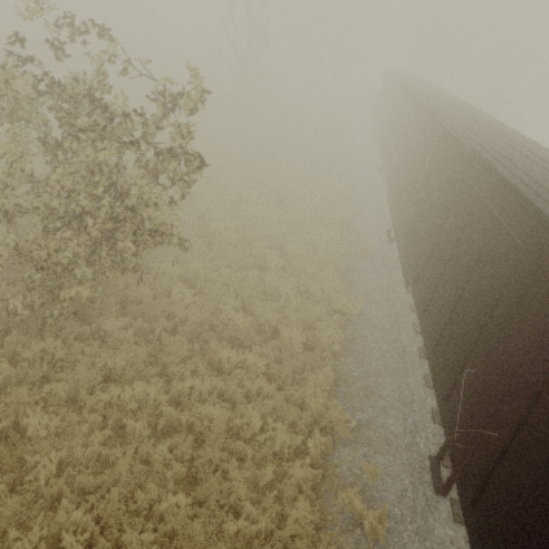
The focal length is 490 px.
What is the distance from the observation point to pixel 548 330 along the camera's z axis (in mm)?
5940

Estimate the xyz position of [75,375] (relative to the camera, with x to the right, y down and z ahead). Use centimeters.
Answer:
(-337, 163, 867)

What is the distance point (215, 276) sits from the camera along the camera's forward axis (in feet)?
42.7

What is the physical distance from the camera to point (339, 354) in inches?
463

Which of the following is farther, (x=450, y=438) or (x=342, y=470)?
(x=342, y=470)

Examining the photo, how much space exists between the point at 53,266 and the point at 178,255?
4.69 meters

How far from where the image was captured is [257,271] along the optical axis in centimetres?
1428

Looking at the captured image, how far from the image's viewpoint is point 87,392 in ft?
29.4

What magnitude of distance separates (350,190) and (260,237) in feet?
28.5

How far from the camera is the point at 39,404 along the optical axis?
859cm

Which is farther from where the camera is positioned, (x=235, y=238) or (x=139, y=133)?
(x=139, y=133)

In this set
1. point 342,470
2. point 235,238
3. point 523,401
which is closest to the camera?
point 523,401

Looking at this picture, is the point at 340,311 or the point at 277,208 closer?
the point at 340,311

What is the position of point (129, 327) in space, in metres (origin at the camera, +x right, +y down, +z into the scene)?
(-3.05, 1.03, 10.65)

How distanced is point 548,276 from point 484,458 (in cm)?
243

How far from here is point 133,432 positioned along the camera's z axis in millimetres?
8722

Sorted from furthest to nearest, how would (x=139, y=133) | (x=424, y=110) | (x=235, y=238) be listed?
(x=139, y=133), (x=424, y=110), (x=235, y=238)

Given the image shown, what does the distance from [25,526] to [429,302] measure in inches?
308

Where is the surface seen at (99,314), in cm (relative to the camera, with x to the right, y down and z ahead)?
(-379, 80, 1095)

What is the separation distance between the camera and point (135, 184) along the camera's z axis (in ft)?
25.9

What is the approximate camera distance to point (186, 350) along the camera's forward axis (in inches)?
402

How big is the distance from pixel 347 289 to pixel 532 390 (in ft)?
28.2

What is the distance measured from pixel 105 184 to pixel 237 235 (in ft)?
24.1
